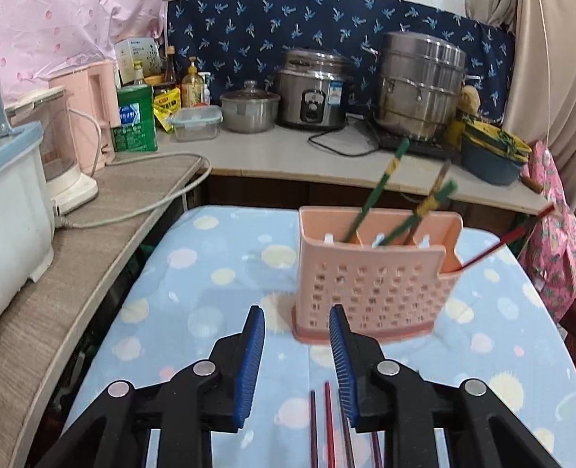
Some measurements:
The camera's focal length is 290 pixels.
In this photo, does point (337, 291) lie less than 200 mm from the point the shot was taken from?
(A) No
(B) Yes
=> A
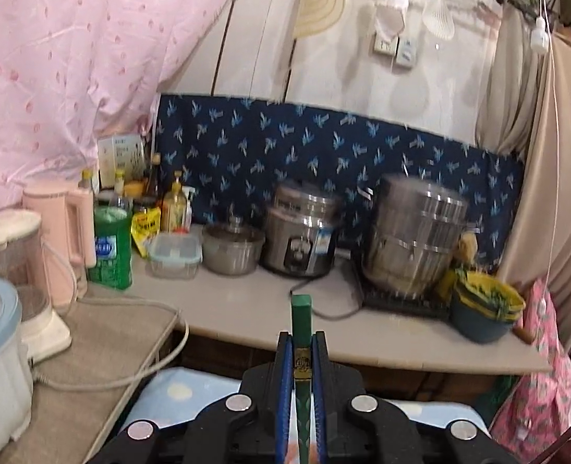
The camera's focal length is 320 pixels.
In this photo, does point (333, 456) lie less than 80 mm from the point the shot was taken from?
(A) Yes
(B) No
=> A
